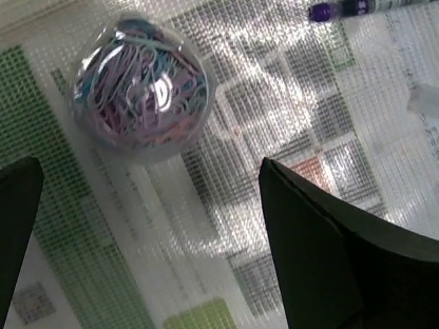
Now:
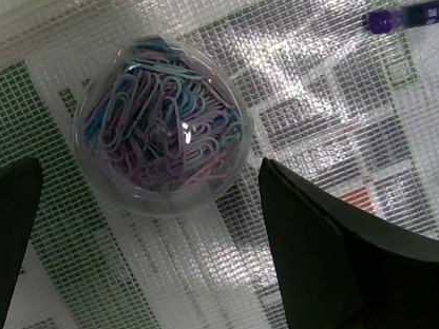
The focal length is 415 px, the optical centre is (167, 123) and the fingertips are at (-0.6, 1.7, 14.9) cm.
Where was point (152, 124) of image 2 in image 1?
[132, 87]
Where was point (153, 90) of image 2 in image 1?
[133, 59]
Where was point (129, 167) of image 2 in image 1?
[112, 125]
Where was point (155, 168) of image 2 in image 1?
[135, 126]
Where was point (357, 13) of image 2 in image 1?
[303, 6]
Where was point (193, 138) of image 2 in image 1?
[167, 100]
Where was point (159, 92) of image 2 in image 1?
[139, 61]
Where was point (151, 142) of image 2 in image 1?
[132, 103]
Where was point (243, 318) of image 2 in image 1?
[214, 279]
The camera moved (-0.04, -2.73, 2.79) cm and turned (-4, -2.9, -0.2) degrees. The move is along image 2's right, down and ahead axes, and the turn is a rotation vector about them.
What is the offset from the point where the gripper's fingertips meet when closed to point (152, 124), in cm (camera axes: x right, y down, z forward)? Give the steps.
Same point in image 1: (132, 87)
Lens distortion: small
Corrected for the turn = (132, 87) rotated by (4, 2.9, 0.2) degrees = (153, 58)
Disparity in y = 58 − 124 = -66 px
Pixels from centre = 58 − 123 = -65 px
Depth = (focal length × move down − pixels from centre × move ahead) ÷ disparity = (415 × (-2.73) − (-65) × 2.79) ÷ (-66) = (-1132.95 − (-181.35)) ÷ (-66) = -951.6 ÷ (-66) = 14.4 cm
Right of the camera = (x − centre x) × depth ÷ focal length = (152 − 167) × 14.4 ÷ 415 = -0.5 cm
Down from the camera = (y − centre y) × depth ÷ focal length = (124 − 123) × 14.4 ÷ 415 = 0.0 cm
From the fingertips = (right, down, depth) − fingertips = (-0.5, 0.0, 14.4) − (-0.6, 1.7, 14.9) = (0.1, -1.7, -0.5) cm
Is that point where the fingertips would close? maybe
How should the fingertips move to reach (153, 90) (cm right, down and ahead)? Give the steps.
Same point in image 1: (133, 59)
Lens distortion: small
Corrected for the turn = (133, 59) rotated by (4, 2.9, 0.2) degrees = (154, 29)
Disparity in y = 29 − 90 = -61 px
Pixels from centre = 29 − 123 = -94 px
Depth = (focal length × move down − pixels from centre × move ahead) ÷ disparity = (415 × (-2.73) − (-94) × 2.79) ÷ (-61) = (-1132.95 − (-262.26)) ÷ (-61) = -870.69 ÷ (-61) = 14.3 cm
Right of the camera = (x − centre x) × depth ÷ focal length = (153 − 167) × 14.3 ÷ 415 = -0.5 cm
Down from the camera = (y − centre y) × depth ÷ focal length = (90 − 123) × 14.3 ÷ 415 = -1.1 cm
From the fingertips = (right, down, depth) − fingertips = (-0.5, -1.1, 14.3) − (-0.6, 1.7, 14.9) = (0.1, -2.8, -0.6) cm
Is that point where the fingertips would close? no
